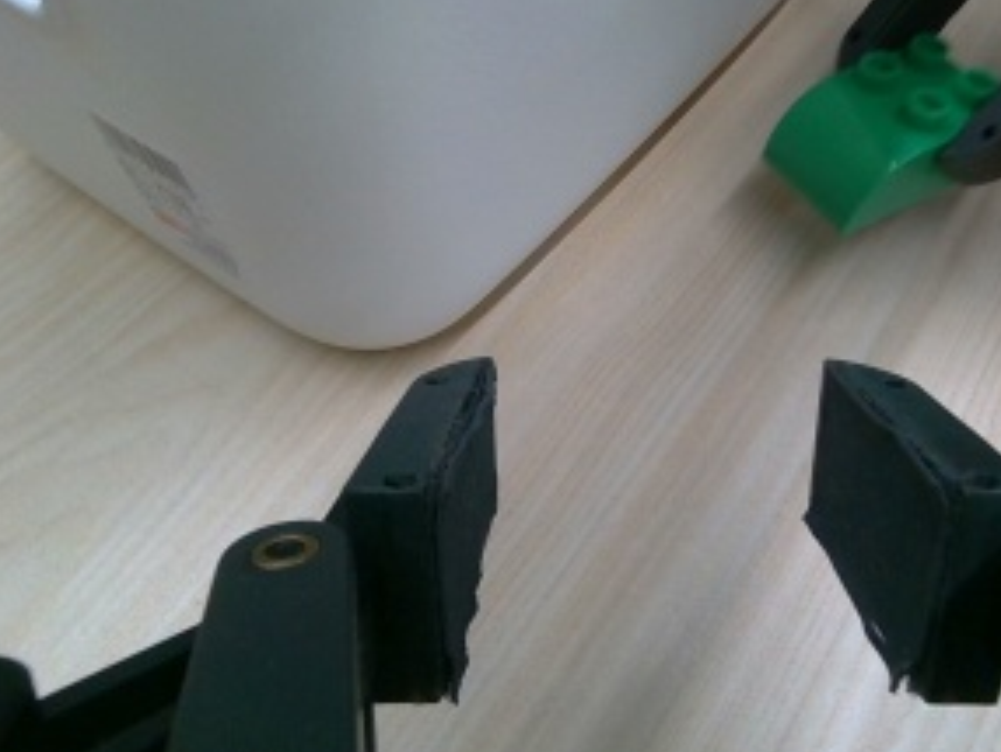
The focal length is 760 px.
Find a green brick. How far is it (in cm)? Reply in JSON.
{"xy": [859, 134], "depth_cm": 17.4}
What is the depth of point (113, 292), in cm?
19.7
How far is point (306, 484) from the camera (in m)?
0.17
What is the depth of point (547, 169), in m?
0.17
